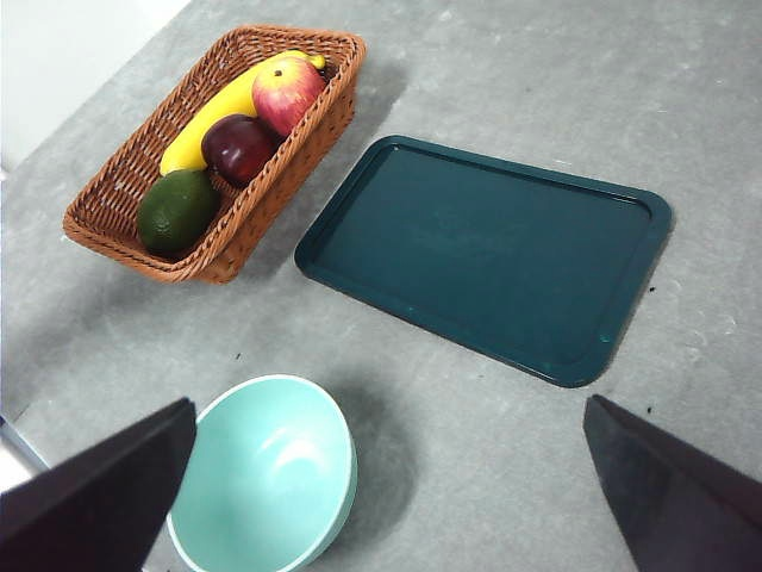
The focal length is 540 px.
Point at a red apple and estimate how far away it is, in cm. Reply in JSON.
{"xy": [288, 93], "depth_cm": 48.7}
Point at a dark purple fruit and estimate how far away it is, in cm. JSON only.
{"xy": [239, 145], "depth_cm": 48.4}
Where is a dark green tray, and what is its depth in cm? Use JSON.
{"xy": [487, 256], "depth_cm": 41.3}
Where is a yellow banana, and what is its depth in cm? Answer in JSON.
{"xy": [219, 112], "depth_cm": 54.1}
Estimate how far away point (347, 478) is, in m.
0.307
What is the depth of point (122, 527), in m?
0.095
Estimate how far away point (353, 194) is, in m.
0.492
